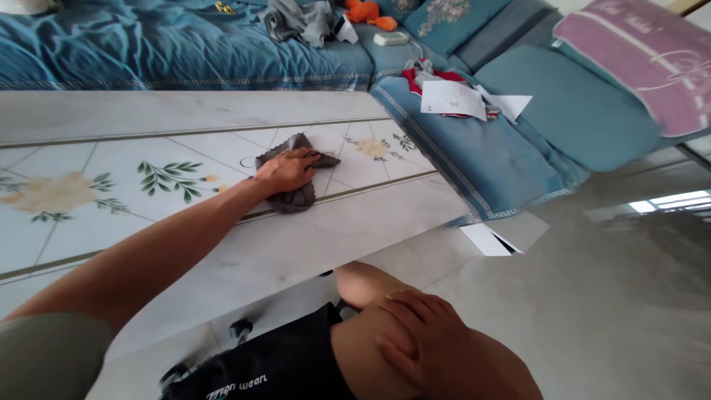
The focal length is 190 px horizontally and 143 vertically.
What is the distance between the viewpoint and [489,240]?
133.2 cm

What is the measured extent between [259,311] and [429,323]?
59.1 centimetres

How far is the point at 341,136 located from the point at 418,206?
0.309 meters

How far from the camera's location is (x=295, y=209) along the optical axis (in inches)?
13.54

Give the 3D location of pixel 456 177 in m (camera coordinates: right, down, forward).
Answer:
(0.400, -0.118, 0.834)

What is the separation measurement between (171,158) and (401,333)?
0.526m

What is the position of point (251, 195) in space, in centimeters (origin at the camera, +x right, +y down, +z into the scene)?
(-16.6, -1.0, 29.1)

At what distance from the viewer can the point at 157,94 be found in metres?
0.383

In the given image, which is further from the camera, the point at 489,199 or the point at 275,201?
the point at 489,199

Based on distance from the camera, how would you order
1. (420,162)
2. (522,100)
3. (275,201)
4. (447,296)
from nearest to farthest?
1. (275,201)
2. (420,162)
3. (447,296)
4. (522,100)

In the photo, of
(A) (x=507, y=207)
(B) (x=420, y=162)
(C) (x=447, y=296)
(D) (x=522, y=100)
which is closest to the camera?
(B) (x=420, y=162)

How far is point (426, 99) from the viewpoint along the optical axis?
2.825 feet

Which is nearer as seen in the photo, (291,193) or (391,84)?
(291,193)

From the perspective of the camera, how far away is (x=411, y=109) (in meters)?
0.877

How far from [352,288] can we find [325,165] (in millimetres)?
353

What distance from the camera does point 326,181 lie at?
42.5 cm

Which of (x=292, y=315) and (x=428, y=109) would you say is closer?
(x=292, y=315)

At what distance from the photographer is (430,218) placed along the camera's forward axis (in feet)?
1.588

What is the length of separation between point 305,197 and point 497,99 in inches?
42.83

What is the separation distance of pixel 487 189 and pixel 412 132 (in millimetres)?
441

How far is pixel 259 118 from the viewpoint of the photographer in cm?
44.7

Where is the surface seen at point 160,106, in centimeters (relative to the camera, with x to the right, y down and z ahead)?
(-41.6, -26.3, 37.0)

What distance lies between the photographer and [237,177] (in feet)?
1.158
